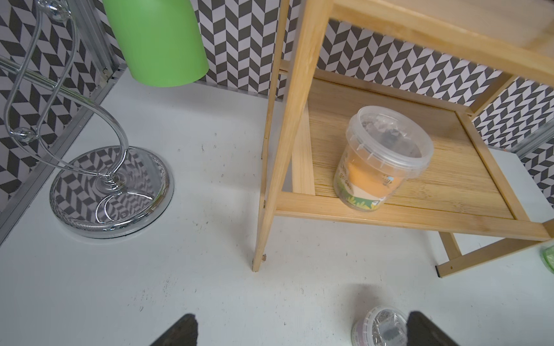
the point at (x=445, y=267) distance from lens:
361mm
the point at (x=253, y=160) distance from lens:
444mm
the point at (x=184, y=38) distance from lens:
241mm
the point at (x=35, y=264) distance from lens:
289mm
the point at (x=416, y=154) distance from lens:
167mm
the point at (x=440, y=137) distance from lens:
311mm
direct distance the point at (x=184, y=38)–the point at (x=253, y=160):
235mm
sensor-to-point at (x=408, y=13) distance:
85mm
